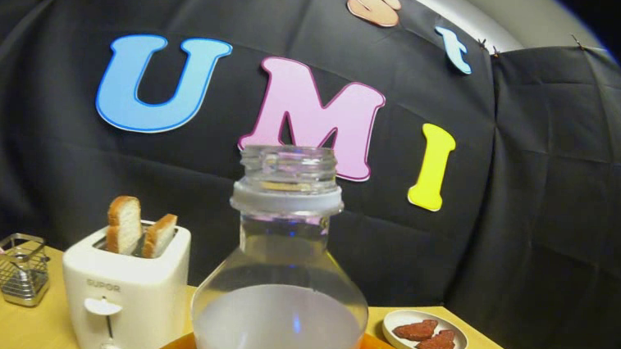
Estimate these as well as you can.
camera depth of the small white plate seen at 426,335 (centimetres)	40.7
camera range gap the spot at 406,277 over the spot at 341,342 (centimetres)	70.5
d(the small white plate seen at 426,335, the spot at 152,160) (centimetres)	71.3
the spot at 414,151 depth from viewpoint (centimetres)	77.7
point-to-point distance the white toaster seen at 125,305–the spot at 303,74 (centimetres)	65.8
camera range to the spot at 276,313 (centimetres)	6.8
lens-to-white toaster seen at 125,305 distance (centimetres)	17.0
